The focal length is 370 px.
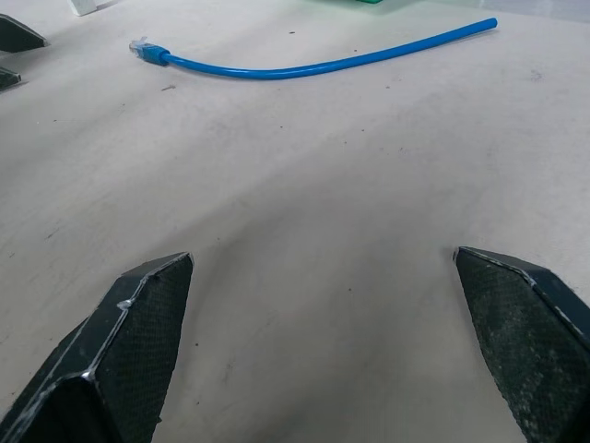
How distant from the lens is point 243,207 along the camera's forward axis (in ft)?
0.425

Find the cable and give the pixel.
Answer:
(316, 68)

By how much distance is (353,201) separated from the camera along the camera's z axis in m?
0.125

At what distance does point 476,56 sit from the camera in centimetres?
18.1

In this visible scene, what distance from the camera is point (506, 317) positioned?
0.249 feet

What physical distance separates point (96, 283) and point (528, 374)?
0.116 m

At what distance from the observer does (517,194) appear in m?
0.119

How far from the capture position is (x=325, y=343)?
0.094 meters

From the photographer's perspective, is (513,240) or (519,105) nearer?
(513,240)

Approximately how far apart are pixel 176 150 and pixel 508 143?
0.440ft

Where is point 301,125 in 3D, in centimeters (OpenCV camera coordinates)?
(0.5, -4.2, 15.9)

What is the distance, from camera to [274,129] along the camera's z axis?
159 millimetres

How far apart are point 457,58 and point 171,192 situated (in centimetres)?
15.4

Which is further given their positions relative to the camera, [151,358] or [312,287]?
[312,287]

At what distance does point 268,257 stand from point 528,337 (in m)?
0.070

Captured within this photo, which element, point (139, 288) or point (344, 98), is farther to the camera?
point (344, 98)

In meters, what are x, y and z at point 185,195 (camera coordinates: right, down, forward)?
(-0.040, -0.010, 0.138)

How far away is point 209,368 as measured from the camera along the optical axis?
0.093m
